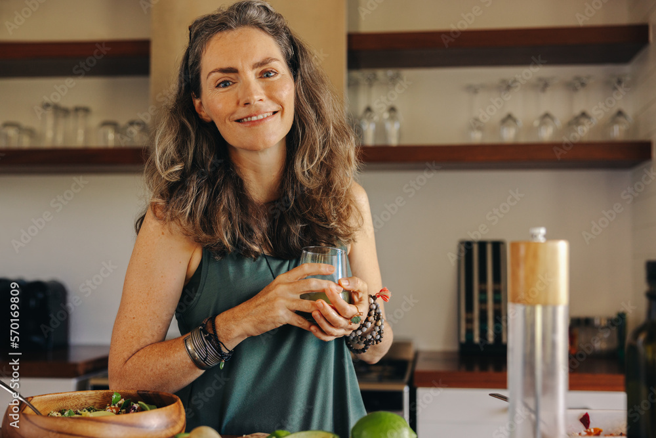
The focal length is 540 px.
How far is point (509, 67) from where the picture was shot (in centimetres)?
256

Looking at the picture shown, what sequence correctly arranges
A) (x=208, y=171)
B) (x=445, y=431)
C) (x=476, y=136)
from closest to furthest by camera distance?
(x=208, y=171), (x=445, y=431), (x=476, y=136)

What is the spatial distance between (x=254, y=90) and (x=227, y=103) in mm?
60

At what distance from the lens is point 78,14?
9.45ft

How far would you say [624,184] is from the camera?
8.07ft

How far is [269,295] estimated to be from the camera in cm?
90

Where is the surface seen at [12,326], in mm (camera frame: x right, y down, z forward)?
(-1491, 509, 2533)

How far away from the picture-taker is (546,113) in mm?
2396

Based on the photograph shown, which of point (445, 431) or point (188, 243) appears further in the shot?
point (445, 431)

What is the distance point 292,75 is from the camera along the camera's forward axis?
1.24 meters

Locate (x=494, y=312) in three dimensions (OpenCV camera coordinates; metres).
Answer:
(0.74, 0.41, 2.38)

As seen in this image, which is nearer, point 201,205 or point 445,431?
point 201,205

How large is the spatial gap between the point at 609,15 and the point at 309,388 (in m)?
2.37

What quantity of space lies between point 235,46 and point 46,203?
7.10ft

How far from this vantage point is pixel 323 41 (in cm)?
229

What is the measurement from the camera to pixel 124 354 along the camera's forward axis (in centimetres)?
100

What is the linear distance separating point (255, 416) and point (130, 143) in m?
1.84

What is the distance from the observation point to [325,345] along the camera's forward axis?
3.63 feet

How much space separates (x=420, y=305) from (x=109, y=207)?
5.45ft

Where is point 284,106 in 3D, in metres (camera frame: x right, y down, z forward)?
(-0.09, -0.23, 1.11)

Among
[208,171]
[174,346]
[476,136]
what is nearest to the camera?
[174,346]

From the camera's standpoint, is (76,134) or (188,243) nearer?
(188,243)

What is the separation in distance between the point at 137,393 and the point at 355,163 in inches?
31.1
